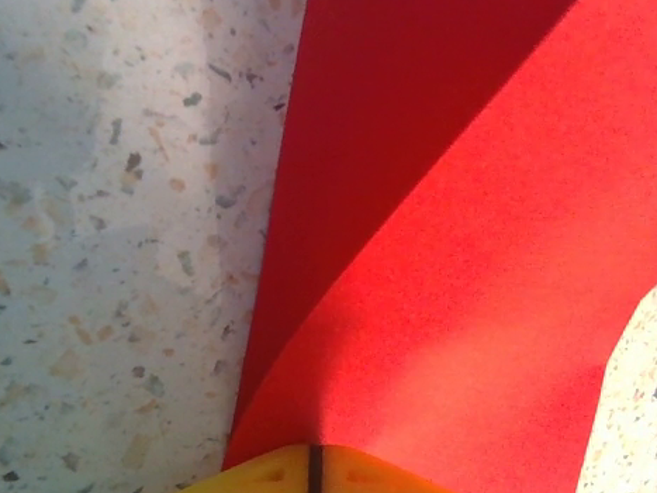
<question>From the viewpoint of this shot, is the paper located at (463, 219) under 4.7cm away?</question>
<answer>no</answer>
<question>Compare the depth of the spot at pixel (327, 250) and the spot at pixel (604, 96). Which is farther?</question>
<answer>the spot at pixel (604, 96)</answer>
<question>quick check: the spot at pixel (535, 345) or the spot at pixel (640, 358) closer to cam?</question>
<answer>the spot at pixel (535, 345)</answer>
